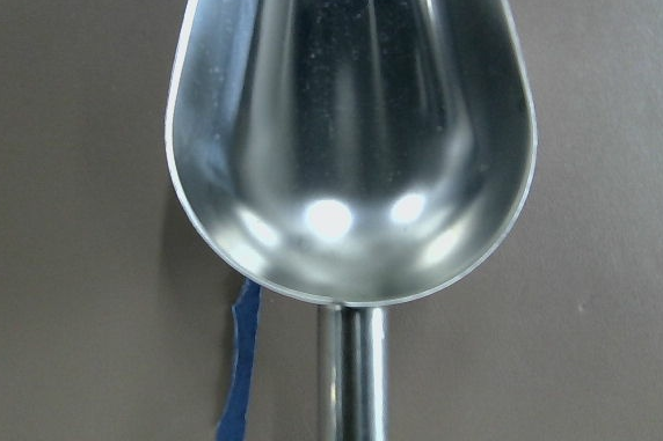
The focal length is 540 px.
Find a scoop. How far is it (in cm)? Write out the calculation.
Pixel: (352, 130)
Edge pixels: (181, 200), (523, 200)
Apparent span = 523 − 181 = 342 px
Actual span ≈ 9.0 cm
Depth = focal length × actual span ÷ apparent span = 540 × 9.0 ÷ 342 = 14.2 cm
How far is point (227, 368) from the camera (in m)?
0.19
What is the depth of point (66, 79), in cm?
19.2
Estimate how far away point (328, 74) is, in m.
0.15
